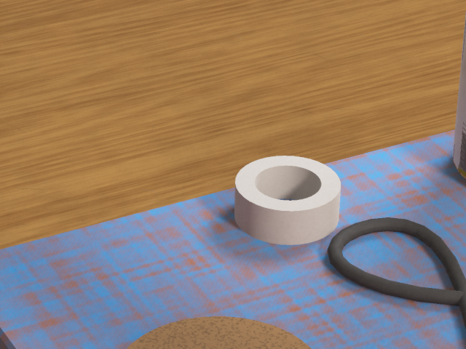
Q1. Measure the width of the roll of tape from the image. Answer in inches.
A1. 2.0 in

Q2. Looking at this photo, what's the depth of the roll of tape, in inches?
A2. 36.6 in

